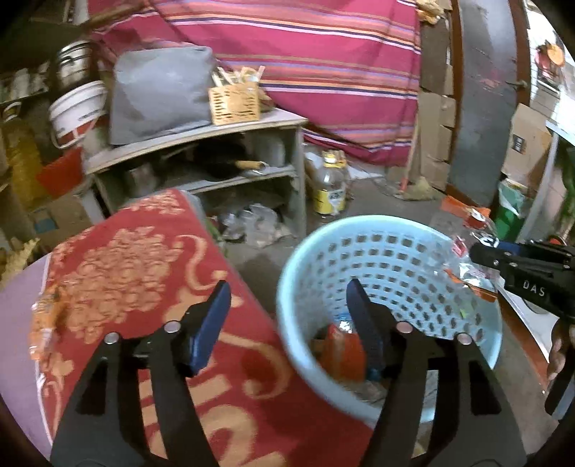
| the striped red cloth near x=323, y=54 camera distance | 32.1 inches |
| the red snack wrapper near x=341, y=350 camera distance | 10.1 inches |
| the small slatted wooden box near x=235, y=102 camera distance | 23.4 inches |
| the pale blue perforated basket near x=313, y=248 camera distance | 9.7 inches |
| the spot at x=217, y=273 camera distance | 9.2 inches |
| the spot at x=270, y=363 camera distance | 6.1 inches |
